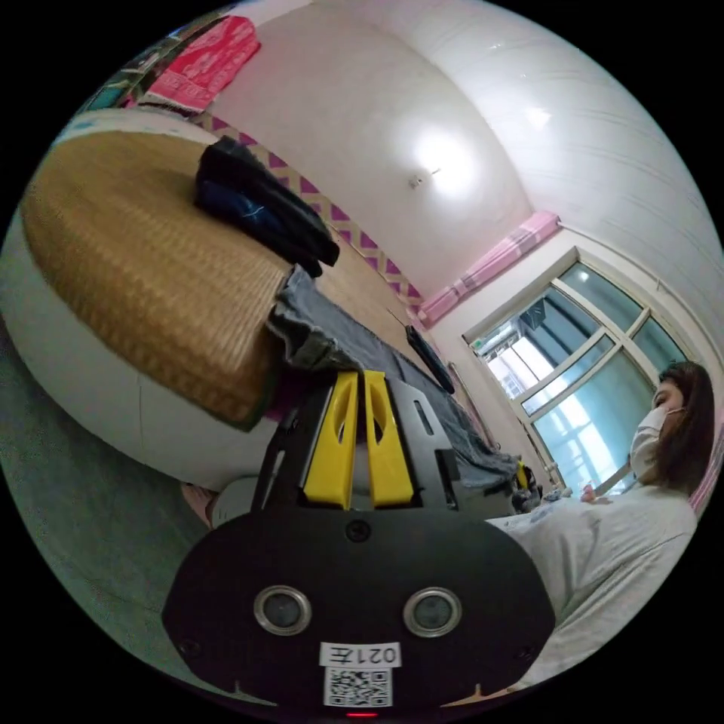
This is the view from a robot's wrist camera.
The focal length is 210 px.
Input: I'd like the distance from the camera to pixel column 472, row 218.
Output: around 2.1 metres
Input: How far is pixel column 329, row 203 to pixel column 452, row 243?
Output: around 1.6 metres
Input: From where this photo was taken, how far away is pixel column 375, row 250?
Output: around 2.3 metres
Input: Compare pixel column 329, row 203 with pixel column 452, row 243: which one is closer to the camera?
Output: pixel column 329, row 203
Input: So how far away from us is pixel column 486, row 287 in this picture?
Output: around 2.4 metres
